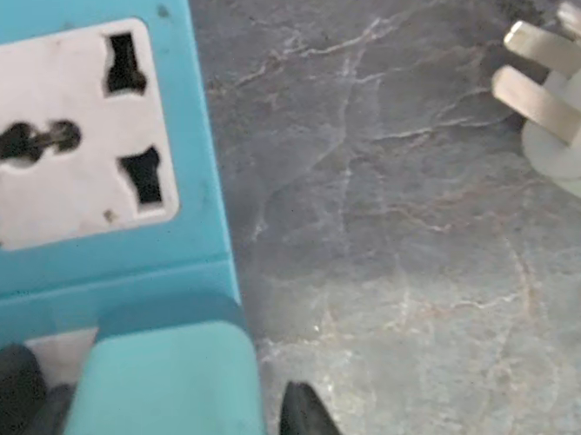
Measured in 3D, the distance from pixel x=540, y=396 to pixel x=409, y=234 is 4.8 centimeters.
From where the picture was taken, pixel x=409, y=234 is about 14.5 centimeters away.
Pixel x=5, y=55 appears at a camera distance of 9.0 centimeters.
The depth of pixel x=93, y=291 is 10.4 centimeters.
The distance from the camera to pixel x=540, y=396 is 16.1 centimeters.
